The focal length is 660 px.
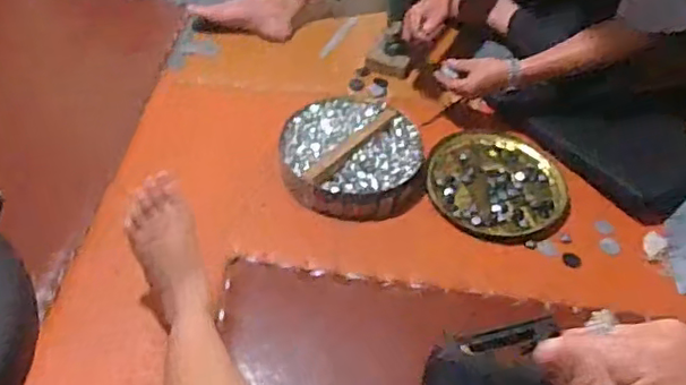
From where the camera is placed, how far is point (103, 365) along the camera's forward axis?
36.59 inches

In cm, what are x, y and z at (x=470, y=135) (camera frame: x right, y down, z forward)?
(24.9, -11.2, 129.0)

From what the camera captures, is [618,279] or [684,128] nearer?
[618,279]

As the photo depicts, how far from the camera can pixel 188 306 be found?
2.924ft

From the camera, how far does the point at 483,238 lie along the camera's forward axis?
1.13 meters

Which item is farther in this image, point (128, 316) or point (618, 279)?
point (618, 279)

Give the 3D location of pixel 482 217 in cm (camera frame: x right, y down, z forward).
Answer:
(24.3, 4.4, 114.6)

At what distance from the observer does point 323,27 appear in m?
1.49

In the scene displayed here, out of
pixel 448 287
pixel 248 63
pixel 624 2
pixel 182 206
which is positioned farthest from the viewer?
pixel 248 63

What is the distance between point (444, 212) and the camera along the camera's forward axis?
1.15 m

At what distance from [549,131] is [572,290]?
0.34m

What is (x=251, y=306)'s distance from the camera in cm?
102.8

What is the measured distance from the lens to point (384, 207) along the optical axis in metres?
1.13

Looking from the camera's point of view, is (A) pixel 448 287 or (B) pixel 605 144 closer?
(A) pixel 448 287

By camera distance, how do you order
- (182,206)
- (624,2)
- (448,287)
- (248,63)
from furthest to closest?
(248,63), (624,2), (448,287), (182,206)

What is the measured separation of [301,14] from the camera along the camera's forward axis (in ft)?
4.83

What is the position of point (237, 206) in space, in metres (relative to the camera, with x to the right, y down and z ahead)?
(-0.179, 0.024, 1.120)

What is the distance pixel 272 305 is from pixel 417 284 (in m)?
0.24

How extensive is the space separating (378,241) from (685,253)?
513 mm

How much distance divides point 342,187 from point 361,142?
11.3 cm

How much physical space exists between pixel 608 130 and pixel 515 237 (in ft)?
0.96

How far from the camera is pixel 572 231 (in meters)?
1.14

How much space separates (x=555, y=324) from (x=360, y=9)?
0.84 m
